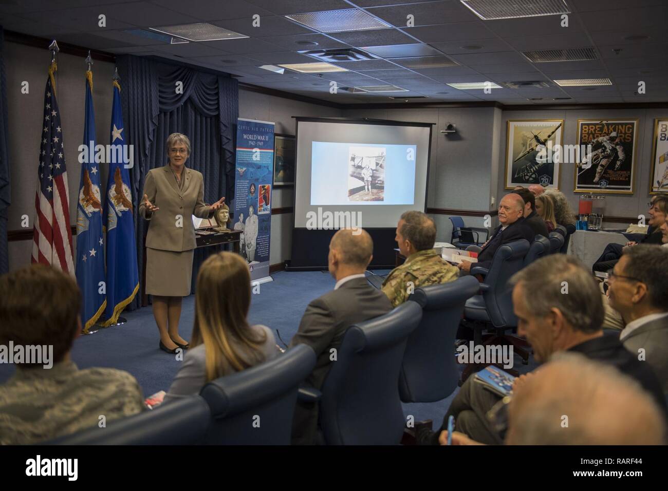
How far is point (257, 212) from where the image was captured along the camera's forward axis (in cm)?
761

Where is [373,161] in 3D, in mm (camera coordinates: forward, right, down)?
(8969, 621, -1319)

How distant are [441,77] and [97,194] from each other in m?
4.07

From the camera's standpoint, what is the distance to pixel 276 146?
27.5 ft

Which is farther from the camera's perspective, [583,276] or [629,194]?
[629,194]

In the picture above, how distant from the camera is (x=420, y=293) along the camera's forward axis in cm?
279

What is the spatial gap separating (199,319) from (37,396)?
589mm

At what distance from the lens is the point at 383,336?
219cm

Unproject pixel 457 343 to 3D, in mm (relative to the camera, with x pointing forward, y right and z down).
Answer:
(4949, 1064, 843)

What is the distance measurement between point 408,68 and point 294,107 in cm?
305

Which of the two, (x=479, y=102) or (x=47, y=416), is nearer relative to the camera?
(x=47, y=416)

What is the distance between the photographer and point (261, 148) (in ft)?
24.7

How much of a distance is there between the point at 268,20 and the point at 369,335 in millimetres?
3020

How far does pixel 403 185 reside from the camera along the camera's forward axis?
922 centimetres

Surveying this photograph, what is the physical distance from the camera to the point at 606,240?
7973 millimetres

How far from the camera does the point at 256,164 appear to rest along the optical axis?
24.5 feet

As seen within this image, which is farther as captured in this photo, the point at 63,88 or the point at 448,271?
the point at 63,88

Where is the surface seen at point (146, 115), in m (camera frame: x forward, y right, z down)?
(5.93, -1.94, -1.34)

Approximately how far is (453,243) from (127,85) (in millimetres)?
5676

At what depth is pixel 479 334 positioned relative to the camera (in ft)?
15.4

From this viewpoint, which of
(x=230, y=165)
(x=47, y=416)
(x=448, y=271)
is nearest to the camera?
(x=47, y=416)

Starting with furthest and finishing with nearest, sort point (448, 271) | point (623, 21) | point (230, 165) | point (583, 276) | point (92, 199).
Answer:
point (230, 165) > point (92, 199) > point (623, 21) > point (448, 271) > point (583, 276)

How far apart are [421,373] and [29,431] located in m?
2.04
